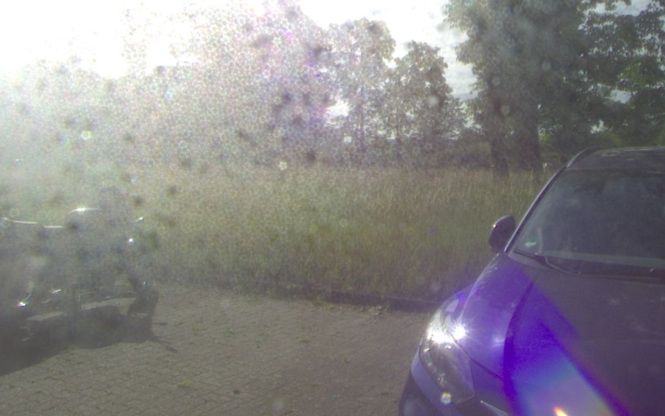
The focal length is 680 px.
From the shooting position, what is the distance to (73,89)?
3006 inches

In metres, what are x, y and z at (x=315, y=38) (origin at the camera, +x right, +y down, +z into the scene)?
(-1.43, -13.55, 55.98)

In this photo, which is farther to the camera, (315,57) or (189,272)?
(315,57)

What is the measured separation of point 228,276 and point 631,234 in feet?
17.0

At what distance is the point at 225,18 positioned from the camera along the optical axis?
58578mm

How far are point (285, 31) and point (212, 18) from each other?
916 centimetres

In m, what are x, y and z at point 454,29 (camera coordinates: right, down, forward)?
(5.45, -7.65, 29.60)

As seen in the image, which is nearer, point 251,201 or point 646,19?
point 251,201

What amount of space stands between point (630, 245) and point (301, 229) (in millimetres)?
5012

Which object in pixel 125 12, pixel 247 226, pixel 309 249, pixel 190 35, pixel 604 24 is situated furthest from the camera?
pixel 190 35

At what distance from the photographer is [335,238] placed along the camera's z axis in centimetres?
843

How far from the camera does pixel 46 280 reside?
683 cm

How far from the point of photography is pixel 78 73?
74891 mm

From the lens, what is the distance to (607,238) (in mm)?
4110

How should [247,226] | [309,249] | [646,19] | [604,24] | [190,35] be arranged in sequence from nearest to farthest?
1. [309,249]
2. [247,226]
3. [646,19]
4. [604,24]
5. [190,35]

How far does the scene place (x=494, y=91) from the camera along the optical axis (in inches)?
849

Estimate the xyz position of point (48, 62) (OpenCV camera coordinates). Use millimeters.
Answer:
(-32489, -16093, 79539)

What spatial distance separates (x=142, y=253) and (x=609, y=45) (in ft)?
83.7

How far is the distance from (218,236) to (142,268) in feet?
4.64

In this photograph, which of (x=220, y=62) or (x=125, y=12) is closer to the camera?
(x=125, y=12)

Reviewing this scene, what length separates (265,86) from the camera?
69.6 meters

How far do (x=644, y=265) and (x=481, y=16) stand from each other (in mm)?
17972

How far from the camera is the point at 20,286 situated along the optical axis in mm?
6574
